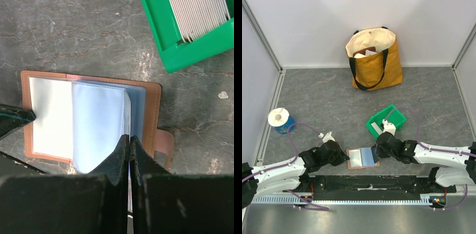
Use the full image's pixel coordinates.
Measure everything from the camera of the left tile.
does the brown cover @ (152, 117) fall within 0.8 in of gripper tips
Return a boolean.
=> False
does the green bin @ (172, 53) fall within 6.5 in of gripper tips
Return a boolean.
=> True
